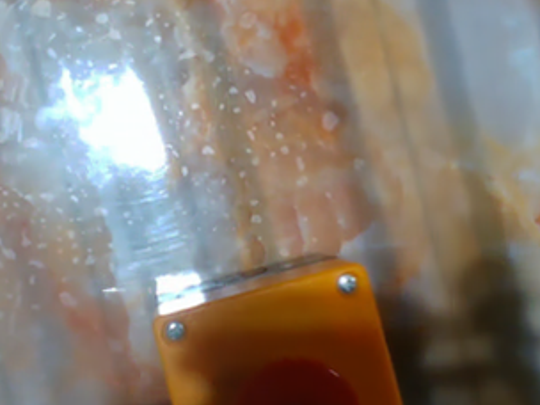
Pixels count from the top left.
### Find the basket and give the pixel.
basket not visible

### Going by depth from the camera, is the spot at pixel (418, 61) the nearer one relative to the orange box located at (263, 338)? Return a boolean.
false

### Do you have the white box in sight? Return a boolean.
false

